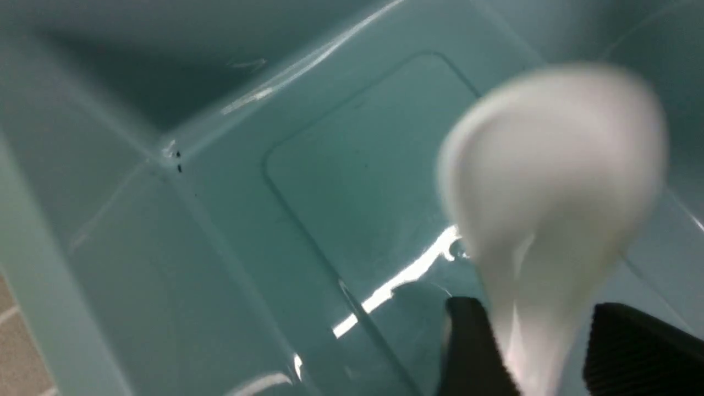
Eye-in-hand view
Query: Please report the distance between the lens and the white spoon at column 550, row 181. (Unit: millimetres) Just the number.
Result: 198
Query: Where along the depth axis is point column 602, row 29, counting from the camera (millimetres)? Just the number.
Result: 196
Query: Report the point-to-point distance between point column 136, row 117 and the white spoon at column 550, row 181. (Unit: millimetres) Just the number.
Result: 170
Query: Can you tell how far point column 622, row 102 is from the camera (millimetres)? Just the number.
Result: 197
Query: I'd like the distance from the camera to point column 565, row 323. (Unit: millimetres) Just the number.
Result: 183
Query: Which of the two, point column 10, row 285 or point column 623, row 236, is further from the camera?
Result: point column 623, row 236
Query: How far back from the lens is point column 682, row 240 (millimetres)? Just the number.
Result: 192
